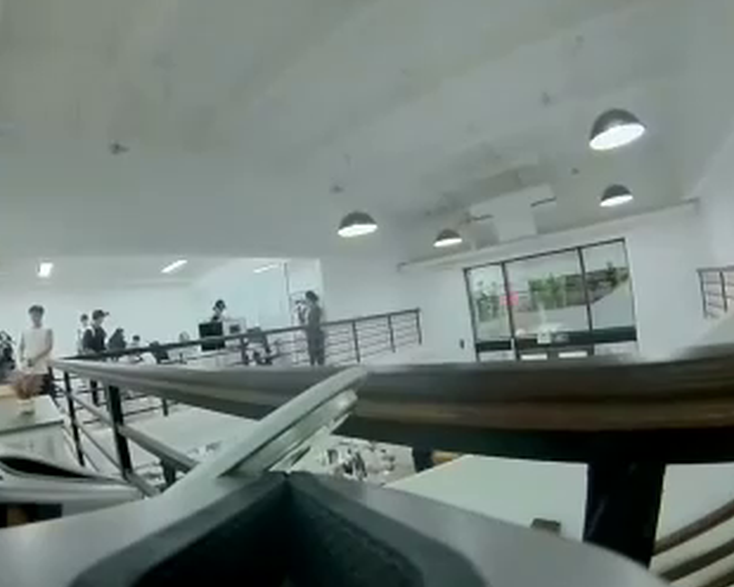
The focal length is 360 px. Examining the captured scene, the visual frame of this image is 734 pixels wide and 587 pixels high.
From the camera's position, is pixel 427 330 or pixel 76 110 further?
pixel 427 330

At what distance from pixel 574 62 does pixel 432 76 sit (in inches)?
56.94

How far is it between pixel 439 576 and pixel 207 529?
49mm

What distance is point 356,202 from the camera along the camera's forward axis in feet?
18.458

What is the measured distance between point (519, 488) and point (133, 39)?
4159mm

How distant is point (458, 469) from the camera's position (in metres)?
1.861

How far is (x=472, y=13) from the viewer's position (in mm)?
2649

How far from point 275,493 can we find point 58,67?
382.9 cm

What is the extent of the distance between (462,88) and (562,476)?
3.645 metres

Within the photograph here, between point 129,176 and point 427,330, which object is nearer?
point 129,176

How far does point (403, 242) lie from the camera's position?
5998 mm

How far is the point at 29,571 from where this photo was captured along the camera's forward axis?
0.036 meters

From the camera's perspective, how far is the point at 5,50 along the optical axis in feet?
5.385

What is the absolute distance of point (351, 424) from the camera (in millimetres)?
381

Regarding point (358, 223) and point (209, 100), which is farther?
point (358, 223)

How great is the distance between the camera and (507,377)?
0.950ft

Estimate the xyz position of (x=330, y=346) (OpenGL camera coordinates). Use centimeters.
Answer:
(-53.6, -79.9, -529.3)

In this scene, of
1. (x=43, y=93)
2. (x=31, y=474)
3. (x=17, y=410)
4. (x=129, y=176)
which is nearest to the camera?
(x=31, y=474)

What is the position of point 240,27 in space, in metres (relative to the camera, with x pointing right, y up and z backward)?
(-0.968, 2.271, -2.486)

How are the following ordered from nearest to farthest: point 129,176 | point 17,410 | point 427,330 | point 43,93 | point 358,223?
1. point 17,410
2. point 43,93
3. point 129,176
4. point 358,223
5. point 427,330

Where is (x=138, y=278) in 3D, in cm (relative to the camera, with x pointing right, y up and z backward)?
(-322.8, 24.0, -441.6)

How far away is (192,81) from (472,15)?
2.613 meters

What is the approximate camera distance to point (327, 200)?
17.491 feet
